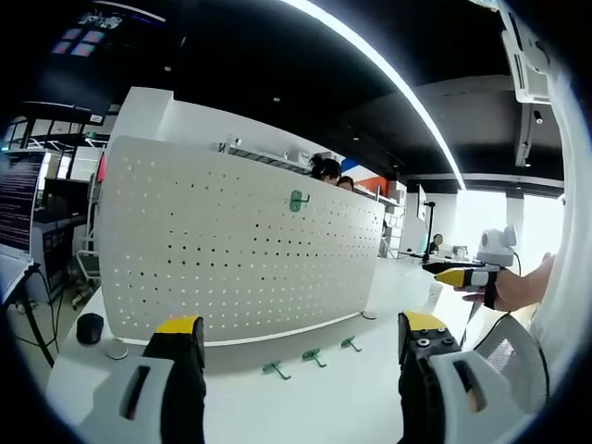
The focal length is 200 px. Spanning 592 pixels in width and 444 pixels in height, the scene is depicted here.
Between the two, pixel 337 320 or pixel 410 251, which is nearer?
pixel 337 320

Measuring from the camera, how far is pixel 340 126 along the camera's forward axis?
9.832ft

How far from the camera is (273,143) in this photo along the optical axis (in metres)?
2.988

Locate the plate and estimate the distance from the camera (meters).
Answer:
(297, 201), 0.399 meters

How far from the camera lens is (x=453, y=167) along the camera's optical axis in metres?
2.924

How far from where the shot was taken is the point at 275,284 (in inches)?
15.44

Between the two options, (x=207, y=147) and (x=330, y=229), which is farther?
(x=207, y=147)

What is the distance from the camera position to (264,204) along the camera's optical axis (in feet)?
1.181

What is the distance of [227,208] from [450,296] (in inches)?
43.99

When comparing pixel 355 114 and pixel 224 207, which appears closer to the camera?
pixel 224 207

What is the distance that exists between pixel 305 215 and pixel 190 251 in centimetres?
24.2

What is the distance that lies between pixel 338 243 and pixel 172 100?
3.024 m

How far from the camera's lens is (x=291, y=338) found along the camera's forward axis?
0.411 metres

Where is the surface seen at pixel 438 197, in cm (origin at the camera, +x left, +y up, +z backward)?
(-403.6, 82.4, -456.1)

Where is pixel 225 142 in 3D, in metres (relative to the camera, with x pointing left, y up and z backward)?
(1.077, 1.211, -2.528)

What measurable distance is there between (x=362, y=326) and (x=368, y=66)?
2565mm

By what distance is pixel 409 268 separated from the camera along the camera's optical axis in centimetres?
155.0

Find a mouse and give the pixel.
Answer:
(90, 327)

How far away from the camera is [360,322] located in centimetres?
52.8
